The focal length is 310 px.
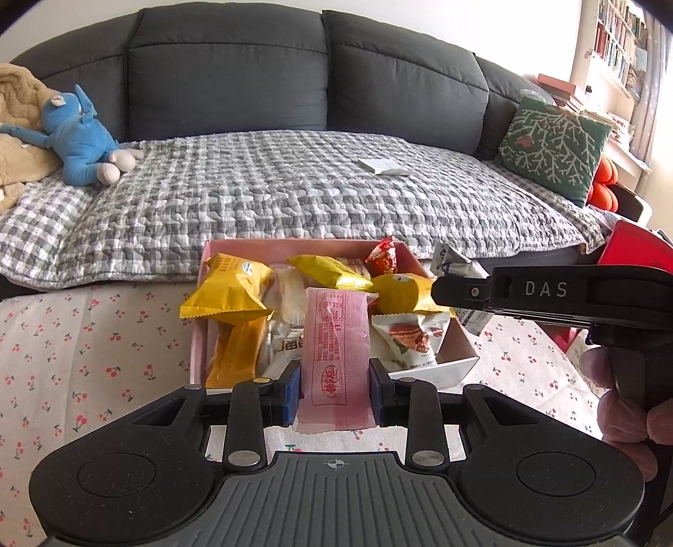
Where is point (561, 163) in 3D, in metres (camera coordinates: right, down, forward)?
(0.747, -0.426, 0.787)

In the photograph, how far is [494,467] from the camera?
53 mm

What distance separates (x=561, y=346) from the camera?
0.437 metres

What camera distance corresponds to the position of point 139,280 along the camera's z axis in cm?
32.5

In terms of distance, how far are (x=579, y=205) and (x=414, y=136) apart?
0.601m

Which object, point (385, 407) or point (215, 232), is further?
point (215, 232)

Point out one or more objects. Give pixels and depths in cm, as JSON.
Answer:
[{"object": "pink packet", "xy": [335, 354], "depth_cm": 13.5}, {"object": "box", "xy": [452, 366], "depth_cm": 26.5}]

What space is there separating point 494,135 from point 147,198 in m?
1.125

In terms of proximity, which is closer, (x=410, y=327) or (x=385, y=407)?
(x=385, y=407)

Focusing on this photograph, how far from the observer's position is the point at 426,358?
0.860 ft

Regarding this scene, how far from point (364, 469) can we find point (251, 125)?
2.731 feet

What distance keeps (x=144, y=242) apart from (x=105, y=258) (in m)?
0.058

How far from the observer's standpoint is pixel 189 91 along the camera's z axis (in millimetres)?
609

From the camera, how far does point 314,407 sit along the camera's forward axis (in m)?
0.120

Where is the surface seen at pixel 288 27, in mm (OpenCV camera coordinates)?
(-140, -756, 657)

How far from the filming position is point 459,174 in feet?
2.109

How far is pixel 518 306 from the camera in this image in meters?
0.112

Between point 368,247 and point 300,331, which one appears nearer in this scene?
point 300,331
